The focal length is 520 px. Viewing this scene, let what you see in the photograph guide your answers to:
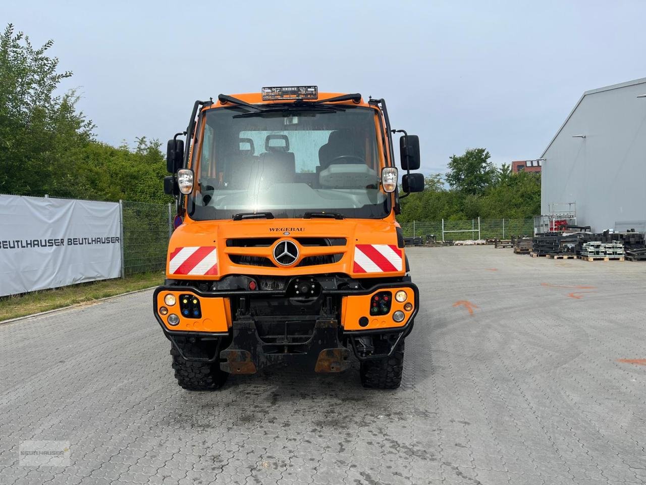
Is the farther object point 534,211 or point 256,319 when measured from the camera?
point 534,211

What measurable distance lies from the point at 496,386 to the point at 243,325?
2.57 meters

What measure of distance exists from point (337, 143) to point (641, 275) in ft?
46.2

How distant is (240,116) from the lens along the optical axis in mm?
5016

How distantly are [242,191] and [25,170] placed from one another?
45.8 feet

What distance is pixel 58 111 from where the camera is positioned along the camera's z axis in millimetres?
19609

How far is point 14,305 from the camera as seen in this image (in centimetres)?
993

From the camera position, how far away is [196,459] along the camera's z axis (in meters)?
3.38

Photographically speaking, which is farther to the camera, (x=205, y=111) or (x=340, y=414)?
(x=205, y=111)

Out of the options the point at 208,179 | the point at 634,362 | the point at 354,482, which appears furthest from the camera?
the point at 634,362

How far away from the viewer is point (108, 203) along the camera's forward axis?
1367cm

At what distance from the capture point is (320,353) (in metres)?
3.98

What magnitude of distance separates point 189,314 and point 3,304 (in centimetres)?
777

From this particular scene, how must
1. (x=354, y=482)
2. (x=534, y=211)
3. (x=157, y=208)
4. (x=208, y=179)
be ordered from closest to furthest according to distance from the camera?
(x=354, y=482), (x=208, y=179), (x=157, y=208), (x=534, y=211)

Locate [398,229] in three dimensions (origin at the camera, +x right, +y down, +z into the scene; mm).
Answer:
(671, -118, 4570)

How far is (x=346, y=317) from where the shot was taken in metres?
3.96

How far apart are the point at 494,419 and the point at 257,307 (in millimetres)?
2066

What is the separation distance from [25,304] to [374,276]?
8653 millimetres

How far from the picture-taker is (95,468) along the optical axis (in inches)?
129

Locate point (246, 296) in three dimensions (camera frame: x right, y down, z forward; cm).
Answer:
(-60, 42, 401)

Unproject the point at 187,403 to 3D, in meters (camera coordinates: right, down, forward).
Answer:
(-1.17, 1.39, 4.46)

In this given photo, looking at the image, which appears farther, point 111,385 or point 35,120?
point 35,120

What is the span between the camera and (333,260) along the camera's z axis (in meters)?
4.11
